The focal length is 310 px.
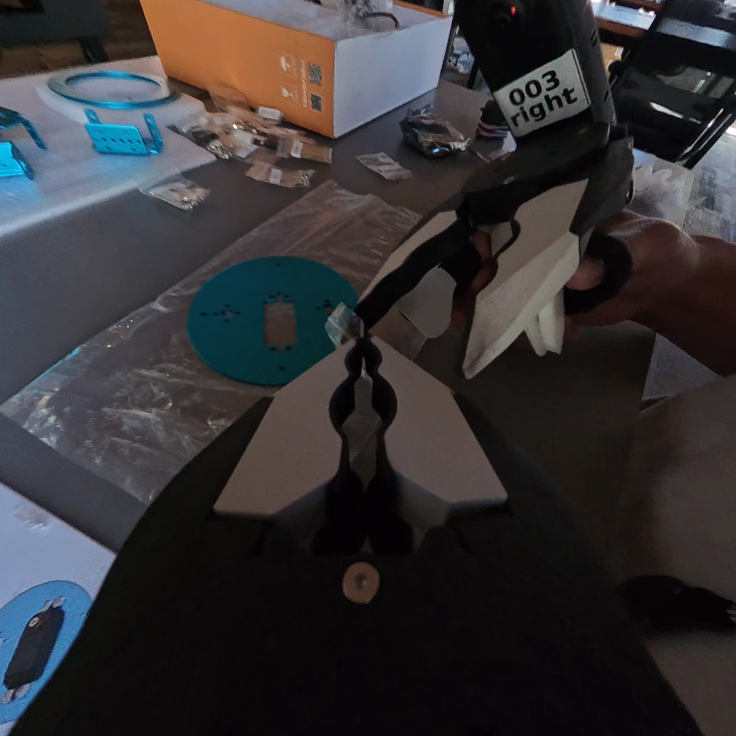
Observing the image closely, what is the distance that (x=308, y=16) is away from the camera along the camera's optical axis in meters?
0.438

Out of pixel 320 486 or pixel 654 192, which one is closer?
pixel 320 486

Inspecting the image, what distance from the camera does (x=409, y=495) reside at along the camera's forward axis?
0.226 ft

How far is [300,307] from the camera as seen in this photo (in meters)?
0.226

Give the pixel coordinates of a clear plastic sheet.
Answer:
(119,402)

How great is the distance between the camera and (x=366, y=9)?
1.433ft

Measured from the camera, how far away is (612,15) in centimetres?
157.6

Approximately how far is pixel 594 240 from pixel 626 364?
0.142m

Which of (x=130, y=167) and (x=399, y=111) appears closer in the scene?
(x=130, y=167)

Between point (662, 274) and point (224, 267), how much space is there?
29.1 cm

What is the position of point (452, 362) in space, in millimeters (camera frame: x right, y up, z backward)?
(58, 4, -214)

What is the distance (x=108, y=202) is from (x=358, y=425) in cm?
29.4

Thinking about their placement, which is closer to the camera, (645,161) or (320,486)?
(320,486)

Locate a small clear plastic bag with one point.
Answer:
[341, 321]

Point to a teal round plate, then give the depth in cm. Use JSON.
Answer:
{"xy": [247, 318], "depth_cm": 21.4}

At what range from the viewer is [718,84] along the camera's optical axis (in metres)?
1.367

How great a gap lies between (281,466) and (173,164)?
36.3 cm

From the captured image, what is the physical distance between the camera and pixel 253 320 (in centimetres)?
21.4

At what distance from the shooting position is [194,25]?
14.35 inches

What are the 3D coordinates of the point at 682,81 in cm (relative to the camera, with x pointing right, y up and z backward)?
(144.1, 131.6, -141.6)
